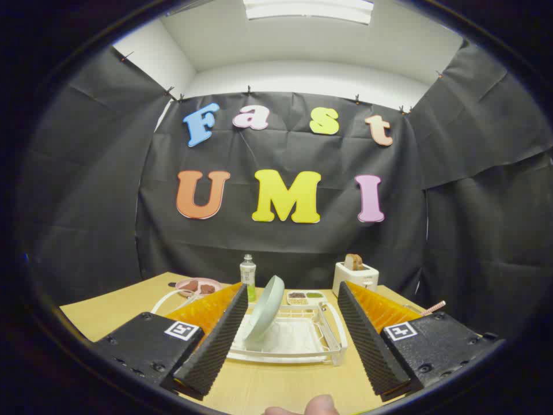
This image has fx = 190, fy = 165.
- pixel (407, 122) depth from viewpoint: 93cm.
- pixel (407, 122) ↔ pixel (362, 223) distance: 92cm.
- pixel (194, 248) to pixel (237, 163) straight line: 58cm.
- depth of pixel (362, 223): 92cm.
